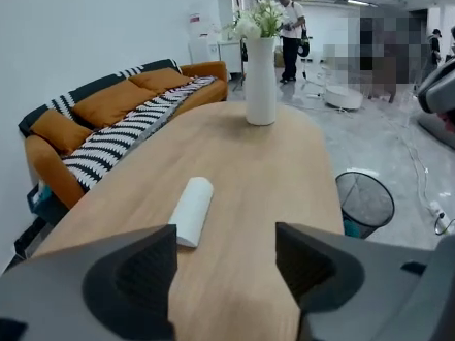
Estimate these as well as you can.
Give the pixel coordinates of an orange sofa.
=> x=115, y=120
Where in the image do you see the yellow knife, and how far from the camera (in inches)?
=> I can't spot any yellow knife.
